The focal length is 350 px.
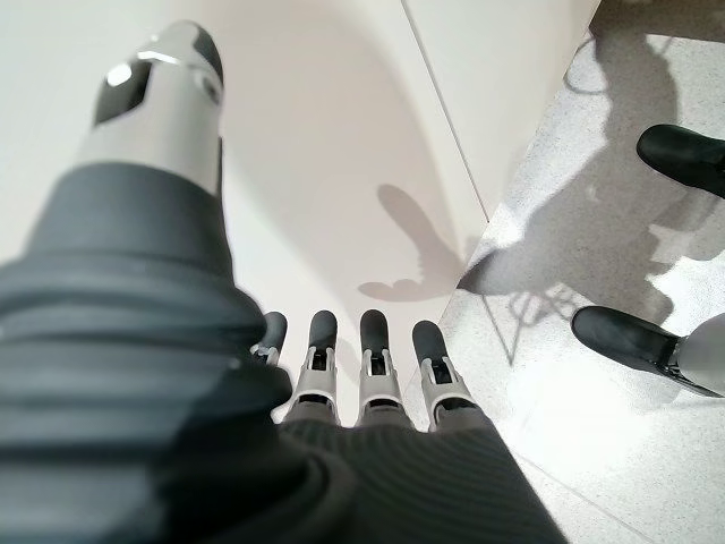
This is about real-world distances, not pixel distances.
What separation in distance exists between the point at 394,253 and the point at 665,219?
47.4 cm

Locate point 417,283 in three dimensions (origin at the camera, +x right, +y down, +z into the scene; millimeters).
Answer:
(95, 40, 427)

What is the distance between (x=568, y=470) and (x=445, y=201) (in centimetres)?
44.1

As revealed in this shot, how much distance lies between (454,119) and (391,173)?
102mm

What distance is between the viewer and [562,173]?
0.609 meters

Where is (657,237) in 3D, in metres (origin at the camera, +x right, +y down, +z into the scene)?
(0.472, -0.019, 0.540)

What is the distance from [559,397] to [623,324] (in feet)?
0.458

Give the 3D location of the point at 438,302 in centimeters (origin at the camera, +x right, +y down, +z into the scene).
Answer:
(14.7, 7.6, 52.3)

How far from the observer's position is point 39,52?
0.108 m

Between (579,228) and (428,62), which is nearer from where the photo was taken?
(428,62)

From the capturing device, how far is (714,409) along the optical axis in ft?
1.599

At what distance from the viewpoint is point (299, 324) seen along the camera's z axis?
0.268 meters

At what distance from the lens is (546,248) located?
59.3 cm

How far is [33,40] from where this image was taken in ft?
0.348

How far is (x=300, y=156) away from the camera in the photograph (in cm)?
20.4

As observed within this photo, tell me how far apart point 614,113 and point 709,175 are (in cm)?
16.3

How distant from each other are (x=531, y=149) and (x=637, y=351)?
35.4cm

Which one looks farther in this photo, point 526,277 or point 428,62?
point 526,277

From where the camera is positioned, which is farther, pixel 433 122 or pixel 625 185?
pixel 625 185

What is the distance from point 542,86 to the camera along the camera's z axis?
49.5 centimetres

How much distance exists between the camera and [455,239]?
18.60 inches

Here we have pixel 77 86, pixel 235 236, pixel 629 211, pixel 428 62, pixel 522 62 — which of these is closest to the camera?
pixel 77 86

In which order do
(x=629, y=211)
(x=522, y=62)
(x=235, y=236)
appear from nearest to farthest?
(x=235, y=236)
(x=522, y=62)
(x=629, y=211)
